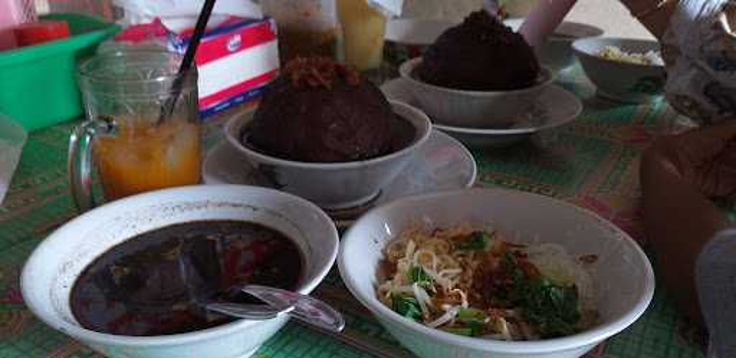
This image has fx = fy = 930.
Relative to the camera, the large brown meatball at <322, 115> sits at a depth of 68.1 centimeters.
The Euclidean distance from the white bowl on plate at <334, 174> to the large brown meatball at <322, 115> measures 4.5 centimeters.
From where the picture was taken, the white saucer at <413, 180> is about 74.4 centimeters away.
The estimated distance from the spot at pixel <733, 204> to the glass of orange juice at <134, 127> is 44.3 centimeters.
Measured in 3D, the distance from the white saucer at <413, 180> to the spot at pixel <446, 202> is 9.7 centimeters.
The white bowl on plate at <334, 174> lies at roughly 67.1 centimeters from the camera.
